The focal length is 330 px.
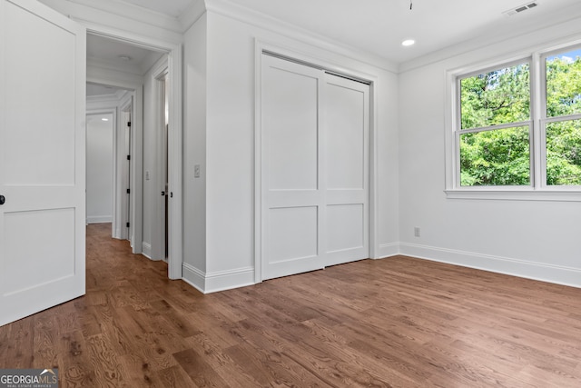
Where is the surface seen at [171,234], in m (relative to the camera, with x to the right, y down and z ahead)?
(-1.25, 0.43, 3.45)

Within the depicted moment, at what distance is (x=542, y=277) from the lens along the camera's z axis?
11.2ft

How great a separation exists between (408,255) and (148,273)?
3.40 metres

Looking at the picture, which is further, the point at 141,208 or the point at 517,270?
the point at 141,208

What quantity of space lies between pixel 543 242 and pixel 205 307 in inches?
135

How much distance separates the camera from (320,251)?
3910 mm

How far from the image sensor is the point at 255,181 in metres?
3.29

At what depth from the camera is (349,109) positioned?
168 inches

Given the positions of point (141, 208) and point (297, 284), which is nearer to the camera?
point (297, 284)

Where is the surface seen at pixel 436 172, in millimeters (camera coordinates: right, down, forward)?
(1918, -287, 4344)

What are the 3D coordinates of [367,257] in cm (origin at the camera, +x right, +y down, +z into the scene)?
(105, 87, 451)

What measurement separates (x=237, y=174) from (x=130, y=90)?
2.72m

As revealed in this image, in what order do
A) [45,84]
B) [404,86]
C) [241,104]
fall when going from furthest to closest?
1. [404,86]
2. [241,104]
3. [45,84]

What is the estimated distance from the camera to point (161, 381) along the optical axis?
5.24ft

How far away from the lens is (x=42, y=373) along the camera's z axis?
166 centimetres

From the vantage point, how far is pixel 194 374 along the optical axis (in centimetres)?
165

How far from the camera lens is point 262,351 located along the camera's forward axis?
1.90 m

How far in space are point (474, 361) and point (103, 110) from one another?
6894 millimetres

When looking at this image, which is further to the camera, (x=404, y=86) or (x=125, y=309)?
(x=404, y=86)

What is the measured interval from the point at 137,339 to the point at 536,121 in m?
4.17

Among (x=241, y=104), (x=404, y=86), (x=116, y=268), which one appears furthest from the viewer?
(x=404, y=86)

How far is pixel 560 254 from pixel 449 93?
2.20 meters

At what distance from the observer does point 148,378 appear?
1617 mm
